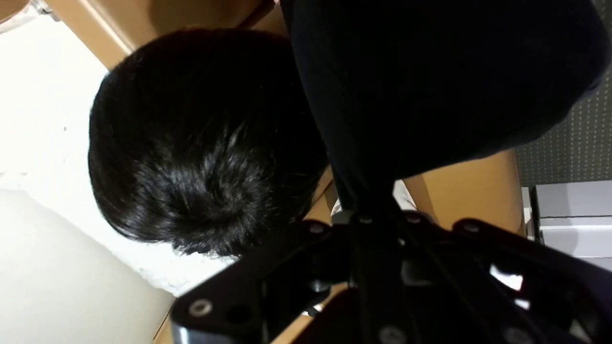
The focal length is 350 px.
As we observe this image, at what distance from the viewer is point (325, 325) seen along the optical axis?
0.271 feet

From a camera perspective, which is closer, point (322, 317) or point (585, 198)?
point (322, 317)

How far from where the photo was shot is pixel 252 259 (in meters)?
0.104

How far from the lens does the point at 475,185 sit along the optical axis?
1276 mm

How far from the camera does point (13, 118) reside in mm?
1312

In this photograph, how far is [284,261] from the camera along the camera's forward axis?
0.104 meters

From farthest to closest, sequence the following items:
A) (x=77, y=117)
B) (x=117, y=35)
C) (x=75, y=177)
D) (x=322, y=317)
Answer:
(x=75, y=177), (x=77, y=117), (x=117, y=35), (x=322, y=317)

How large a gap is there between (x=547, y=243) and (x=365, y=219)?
180.2 cm

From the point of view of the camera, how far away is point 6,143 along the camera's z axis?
4.873 feet

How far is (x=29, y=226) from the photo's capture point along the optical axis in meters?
1.921

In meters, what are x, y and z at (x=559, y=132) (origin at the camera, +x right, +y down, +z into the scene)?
(1.088, -0.174, 1.523)

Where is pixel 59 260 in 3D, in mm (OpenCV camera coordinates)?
(-1434, 508, 2021)

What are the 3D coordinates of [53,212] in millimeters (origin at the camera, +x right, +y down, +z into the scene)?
(-1455, 227, 2003)

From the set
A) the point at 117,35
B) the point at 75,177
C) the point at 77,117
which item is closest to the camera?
the point at 117,35

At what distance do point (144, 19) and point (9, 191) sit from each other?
5.644 ft

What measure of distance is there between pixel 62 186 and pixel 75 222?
43.7cm

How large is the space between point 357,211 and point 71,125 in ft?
4.693

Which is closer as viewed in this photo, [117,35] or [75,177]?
[117,35]

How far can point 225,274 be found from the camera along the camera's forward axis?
0.320ft

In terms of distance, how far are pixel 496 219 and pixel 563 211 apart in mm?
478

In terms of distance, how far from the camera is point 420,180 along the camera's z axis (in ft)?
4.300

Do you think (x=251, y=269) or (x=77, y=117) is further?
(x=77, y=117)

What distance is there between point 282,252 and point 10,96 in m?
1.510
